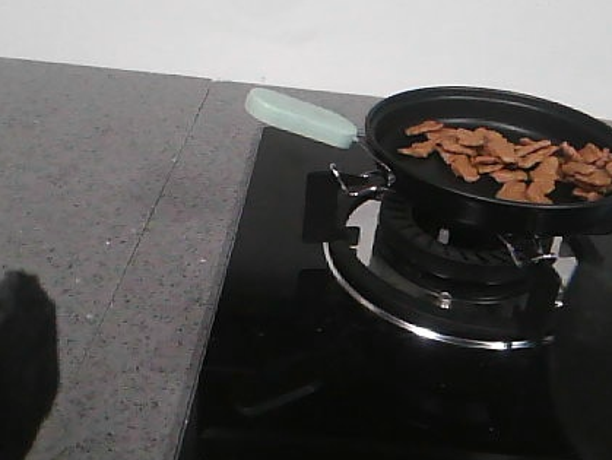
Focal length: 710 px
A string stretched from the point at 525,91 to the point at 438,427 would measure 442 millimeters.
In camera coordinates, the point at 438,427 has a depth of 354 millimeters.
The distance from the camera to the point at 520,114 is 490 millimeters.
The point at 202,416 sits 350 millimeters from the camera.
